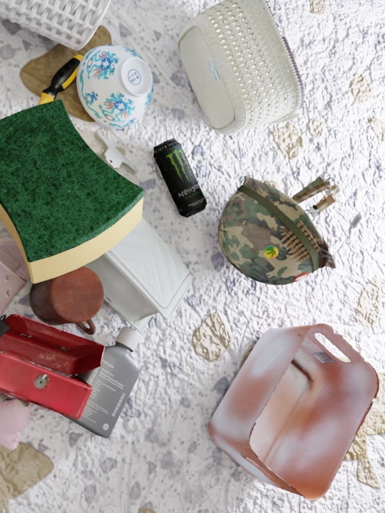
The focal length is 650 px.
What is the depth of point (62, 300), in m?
0.972
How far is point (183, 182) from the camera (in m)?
1.127
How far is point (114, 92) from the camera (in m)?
1.066
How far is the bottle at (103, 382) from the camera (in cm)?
106.1
